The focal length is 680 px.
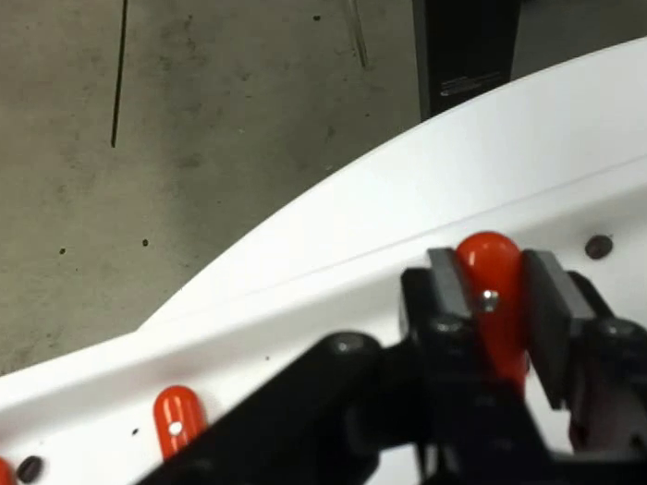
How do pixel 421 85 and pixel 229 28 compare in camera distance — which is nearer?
pixel 421 85

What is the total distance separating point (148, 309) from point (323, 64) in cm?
50.4

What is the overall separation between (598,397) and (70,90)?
1243 millimetres

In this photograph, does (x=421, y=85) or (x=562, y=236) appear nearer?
(x=562, y=236)

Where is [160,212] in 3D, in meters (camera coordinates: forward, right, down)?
(1.123, -0.265, -0.049)

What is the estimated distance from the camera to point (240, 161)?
113.3 cm

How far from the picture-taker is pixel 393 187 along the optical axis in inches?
11.19

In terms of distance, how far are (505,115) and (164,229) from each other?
89.2 cm

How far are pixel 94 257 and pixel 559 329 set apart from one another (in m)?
1.06

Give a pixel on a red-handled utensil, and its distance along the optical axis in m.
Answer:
(487, 253), 0.163 m

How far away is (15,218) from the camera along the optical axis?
1157mm

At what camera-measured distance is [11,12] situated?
1.29m

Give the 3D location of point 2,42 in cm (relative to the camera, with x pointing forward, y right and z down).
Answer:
(127.6, -59.1, -37.0)

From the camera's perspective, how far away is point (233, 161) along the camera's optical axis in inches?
44.66

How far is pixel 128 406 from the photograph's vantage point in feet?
0.87

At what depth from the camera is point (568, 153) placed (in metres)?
0.28

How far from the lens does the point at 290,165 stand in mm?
1121

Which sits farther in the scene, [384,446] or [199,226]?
[199,226]
